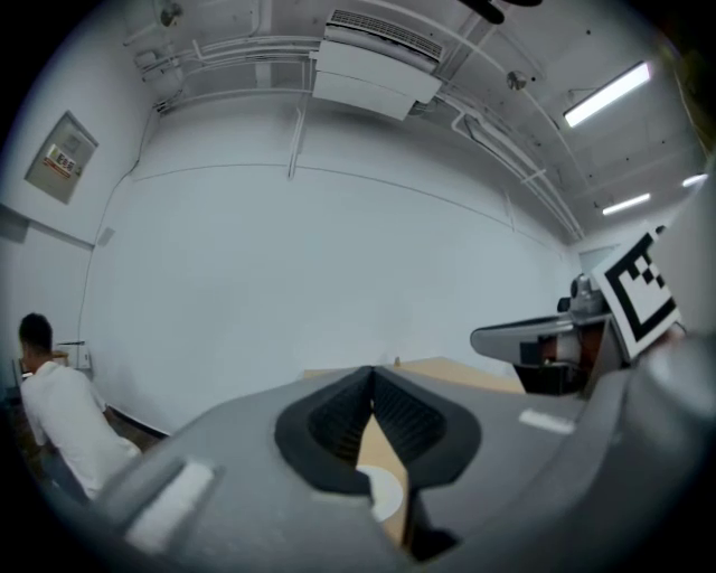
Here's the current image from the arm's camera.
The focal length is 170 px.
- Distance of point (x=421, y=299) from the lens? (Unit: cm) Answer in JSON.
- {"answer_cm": 111.2}
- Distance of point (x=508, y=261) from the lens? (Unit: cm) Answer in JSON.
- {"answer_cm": 152.1}
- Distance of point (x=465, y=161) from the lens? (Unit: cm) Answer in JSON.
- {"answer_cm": 152.2}
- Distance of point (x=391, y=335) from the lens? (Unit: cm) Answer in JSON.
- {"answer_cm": 102.1}
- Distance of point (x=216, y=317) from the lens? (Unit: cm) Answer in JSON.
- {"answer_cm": 74.3}
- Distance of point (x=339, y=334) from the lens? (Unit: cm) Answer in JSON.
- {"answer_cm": 93.5}
